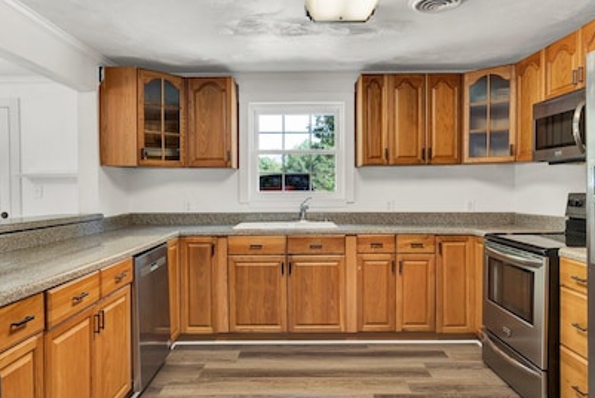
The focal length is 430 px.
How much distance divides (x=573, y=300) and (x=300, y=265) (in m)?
1.84

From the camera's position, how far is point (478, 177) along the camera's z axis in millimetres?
4004

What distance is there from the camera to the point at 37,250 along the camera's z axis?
2441 millimetres

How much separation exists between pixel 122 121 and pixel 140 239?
3.81 ft

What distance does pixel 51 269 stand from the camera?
5.98 ft

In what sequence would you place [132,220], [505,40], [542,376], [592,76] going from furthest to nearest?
[132,220], [505,40], [542,376], [592,76]

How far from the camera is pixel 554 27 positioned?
2763 mm

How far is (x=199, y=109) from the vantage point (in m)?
3.71

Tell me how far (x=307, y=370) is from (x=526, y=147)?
230cm

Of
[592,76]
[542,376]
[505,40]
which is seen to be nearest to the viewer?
[592,76]

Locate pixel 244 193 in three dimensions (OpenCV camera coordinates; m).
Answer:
(-0.51, -0.05, 4.05)

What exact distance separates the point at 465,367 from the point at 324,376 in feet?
3.26

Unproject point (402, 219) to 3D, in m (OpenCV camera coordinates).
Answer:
(0.97, 0.18, 4.00)

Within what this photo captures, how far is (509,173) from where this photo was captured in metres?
3.97

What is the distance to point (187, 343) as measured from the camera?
11.4 feet

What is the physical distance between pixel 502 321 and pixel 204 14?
269cm

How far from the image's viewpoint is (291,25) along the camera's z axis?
2710 millimetres

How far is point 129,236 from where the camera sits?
10.1 ft

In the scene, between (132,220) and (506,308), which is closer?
(506,308)

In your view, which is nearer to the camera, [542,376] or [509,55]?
[542,376]

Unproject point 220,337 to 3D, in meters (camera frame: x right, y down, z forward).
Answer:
(-0.63, 1.12, 3.49)

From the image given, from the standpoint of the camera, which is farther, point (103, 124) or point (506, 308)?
point (103, 124)

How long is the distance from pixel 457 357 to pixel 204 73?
313 centimetres
